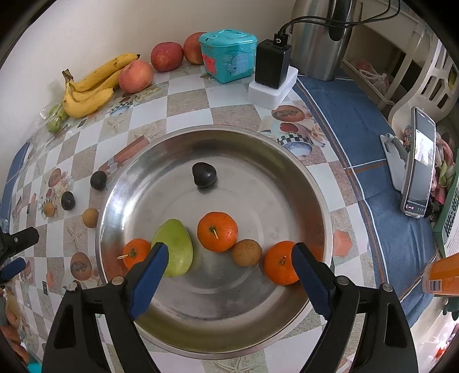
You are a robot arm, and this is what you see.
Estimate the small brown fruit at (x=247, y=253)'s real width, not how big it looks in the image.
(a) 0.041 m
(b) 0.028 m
(b)
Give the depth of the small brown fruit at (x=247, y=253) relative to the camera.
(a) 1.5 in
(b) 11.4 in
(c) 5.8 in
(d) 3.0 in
(c)
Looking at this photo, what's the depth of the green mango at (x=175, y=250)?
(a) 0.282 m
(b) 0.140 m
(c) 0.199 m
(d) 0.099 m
(b)
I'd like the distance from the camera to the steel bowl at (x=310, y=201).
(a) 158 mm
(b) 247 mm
(a)
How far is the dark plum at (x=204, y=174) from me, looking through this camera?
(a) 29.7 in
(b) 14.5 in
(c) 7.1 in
(c)
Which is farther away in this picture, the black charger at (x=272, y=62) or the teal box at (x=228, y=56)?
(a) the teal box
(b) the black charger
(a)
